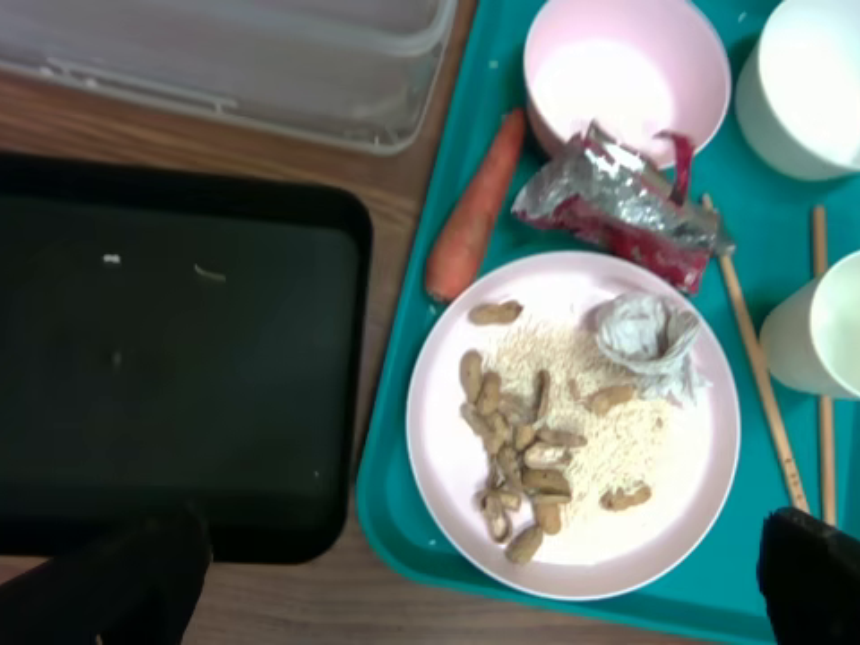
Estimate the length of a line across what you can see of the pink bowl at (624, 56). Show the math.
Real span ≈ 11.6 cm
Opposite edges: (527, 84), (730, 84)
Span in the image = 730 - 527 = 203 px
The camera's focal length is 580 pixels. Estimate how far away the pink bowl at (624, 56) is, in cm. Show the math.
Depth = focal length × real span / span in the image = 580 × 11.6 / 203 = 33.1 cm
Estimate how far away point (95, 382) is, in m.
0.304
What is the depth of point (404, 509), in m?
0.315
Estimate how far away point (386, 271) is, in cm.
33.7
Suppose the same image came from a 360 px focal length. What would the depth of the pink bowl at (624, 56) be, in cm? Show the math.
Depth = focal length × real span / span in the image = 360 × 11.6 / 203 = 20.6 cm
